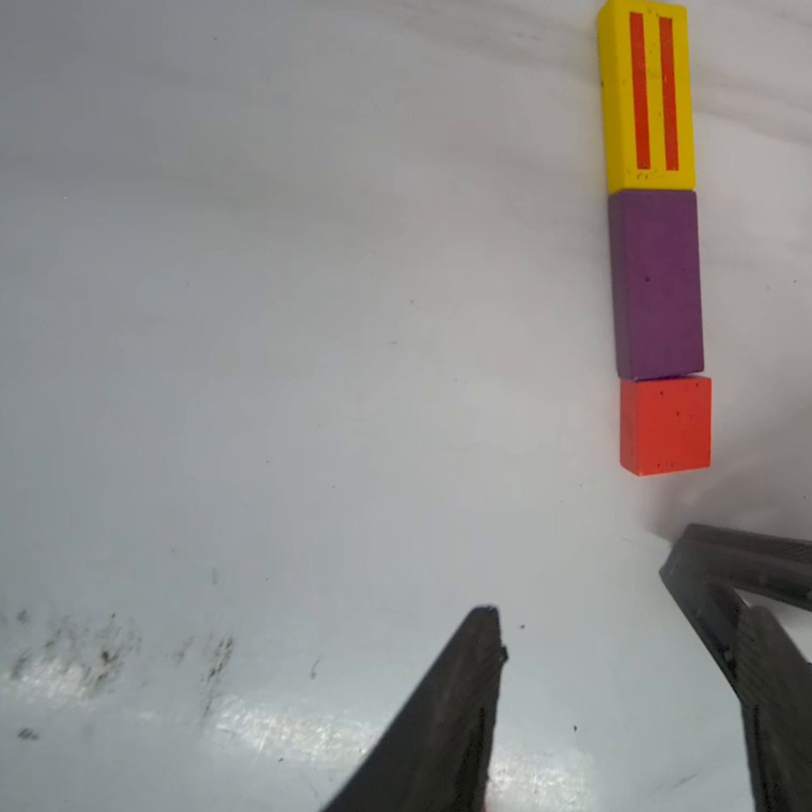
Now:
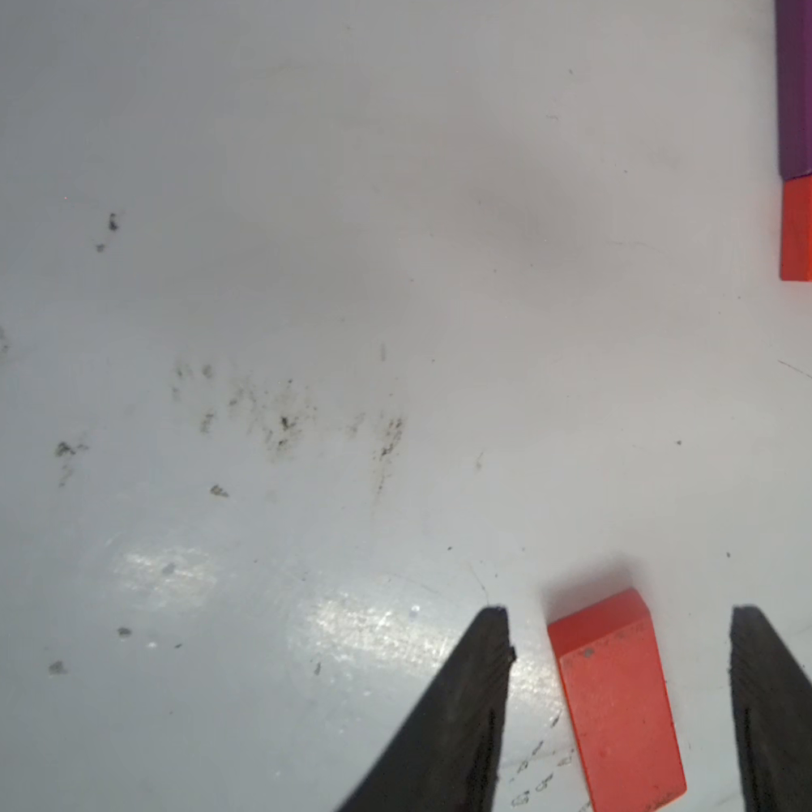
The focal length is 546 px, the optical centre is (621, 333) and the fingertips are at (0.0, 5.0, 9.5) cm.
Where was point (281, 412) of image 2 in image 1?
[102, 646]
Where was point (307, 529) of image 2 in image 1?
[125, 761]
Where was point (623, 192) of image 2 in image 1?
[465, 401]
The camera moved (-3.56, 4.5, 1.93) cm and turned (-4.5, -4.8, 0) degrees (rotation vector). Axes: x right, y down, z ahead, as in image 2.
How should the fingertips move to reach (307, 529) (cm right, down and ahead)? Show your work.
Match in image 1: (125, 761)
Lens distortion: small, but non-square pixels can throw off triangulation
Depth ≈ 14.0 cm
Right of the camera ≈ -8.1 cm
Down from the camera ≈ 4.7 cm
Offset = (right, down, depth) - fingertips = (-8.1, 4.7, 14.0) - (0.0, 5.0, 9.5) = (-8.1, -0.3, 4.5) cm
Would the fingertips close on that exact spot? no
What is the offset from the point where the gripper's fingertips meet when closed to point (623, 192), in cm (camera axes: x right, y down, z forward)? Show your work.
Match in image 1: (465, 401)
Lens distortion: small, but non-square pixels can throw off triangulation
Depth ≈ 15.8 cm
Right of the camera ≈ 0.0 cm
Down from the camera ≈ -3.8 cm
Offset = (right, down, depth) - fingertips = (0.0, -3.8, 15.8) - (0.0, 5.0, 9.5) = (0.0, -8.8, 6.3) cm
Would the fingertips close on that exact spot? no
